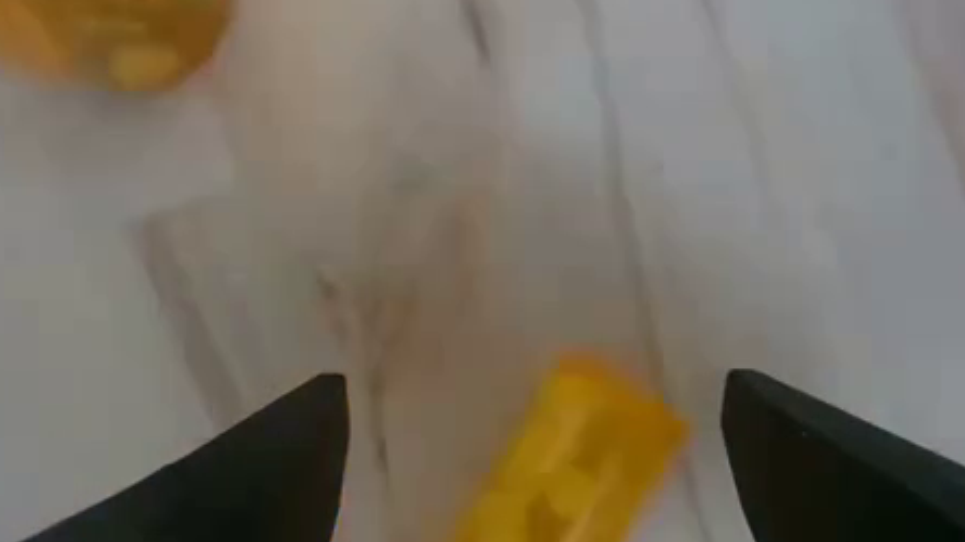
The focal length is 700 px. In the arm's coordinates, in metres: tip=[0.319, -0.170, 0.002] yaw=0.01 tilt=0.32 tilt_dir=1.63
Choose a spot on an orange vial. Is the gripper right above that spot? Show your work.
Orange vial: pixel (536, 491)
Going straight down, the gripper lands at: (529, 392)
Offset right in the image ≈ 0.001 m
Offset up in the image ≈ -0.015 m
Image right, in the arm's axes = (cos(yaw), sin(yaw)) = (cos(0.01), sin(0.01)) = (1.000, 0.010)
Image up, in the arm's axes = (-sin(yaw), cos(yaw)) = (-0.010, 1.000)
Move = offset right × image right + offset up × image up = 0.001 × (1.000, 0.010) + (-0.015) × (-0.010, 1.000) = (0.001, -0.015) m
Goal = tip + move = (0.319, -0.170) + (0.001, -0.015) = (0.320, -0.185) m
Length of the move = √(0.001² + (-0.015)²) = 0.015 m
Lined up (within 0.02 m)? 0.015 < 0.02, so yes
